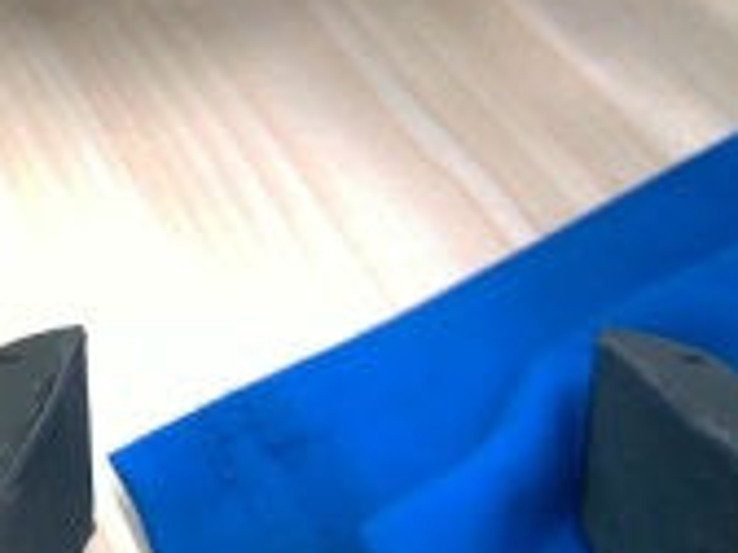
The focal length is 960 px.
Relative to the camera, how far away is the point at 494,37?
16.0 cm

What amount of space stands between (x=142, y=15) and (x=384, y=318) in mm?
80

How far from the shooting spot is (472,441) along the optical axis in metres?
0.112

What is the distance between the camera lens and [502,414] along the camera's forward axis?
0.378ft

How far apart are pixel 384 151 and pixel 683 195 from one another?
1.70 inches

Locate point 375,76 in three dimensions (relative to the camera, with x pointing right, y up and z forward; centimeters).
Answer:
(0.1, 3.2, 15.9)

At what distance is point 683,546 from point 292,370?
6.2 centimetres

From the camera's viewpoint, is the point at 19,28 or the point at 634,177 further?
the point at 19,28

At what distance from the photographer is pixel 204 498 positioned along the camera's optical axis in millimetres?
121

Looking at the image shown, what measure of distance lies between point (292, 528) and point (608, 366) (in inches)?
1.82

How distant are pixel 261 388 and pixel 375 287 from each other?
0.022 meters

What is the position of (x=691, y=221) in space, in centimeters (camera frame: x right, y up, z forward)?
(4.4, 0.7, 13.7)

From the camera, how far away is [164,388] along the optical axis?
0.131m

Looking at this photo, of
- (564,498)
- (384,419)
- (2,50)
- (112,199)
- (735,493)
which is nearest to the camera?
(735,493)

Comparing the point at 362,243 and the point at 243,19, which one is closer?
the point at 362,243

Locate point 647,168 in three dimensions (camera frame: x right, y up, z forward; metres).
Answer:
(0.039, 0.015, 0.143)

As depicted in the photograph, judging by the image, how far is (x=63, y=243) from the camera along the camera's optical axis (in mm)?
147

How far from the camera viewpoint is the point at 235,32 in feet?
0.552

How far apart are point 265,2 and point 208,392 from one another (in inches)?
3.03

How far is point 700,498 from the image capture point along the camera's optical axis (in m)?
0.079

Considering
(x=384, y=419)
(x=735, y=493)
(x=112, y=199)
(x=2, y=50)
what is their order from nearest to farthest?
(x=735, y=493) < (x=384, y=419) < (x=112, y=199) < (x=2, y=50)

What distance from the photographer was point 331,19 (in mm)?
167

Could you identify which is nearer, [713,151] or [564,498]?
[564,498]
